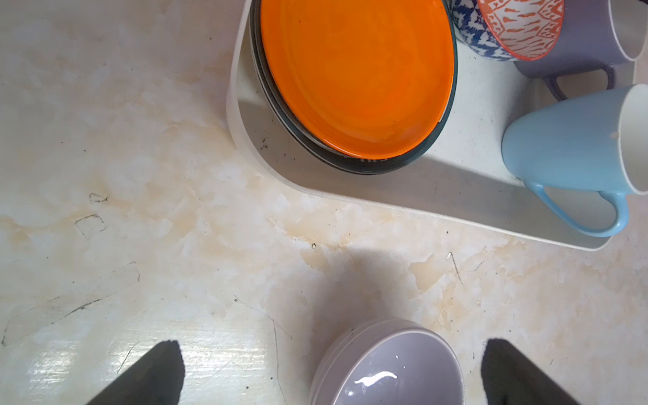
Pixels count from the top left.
depth reading for pixel (119, 366): 20.2cm.
estimated depth of the upright light-blue mug at (571, 138): 26.6cm.
camera-to-pixel (69, 212) distance: 18.5cm.
pixel (86, 100) camera distance: 18.4cm.
camera-to-pixel (75, 250) distance: 18.8cm.
nearer to lens (pixel (119, 338) / pixel (515, 3)): Pixel (119, 338).
pixel (527, 151) range from camera: 30.6cm.
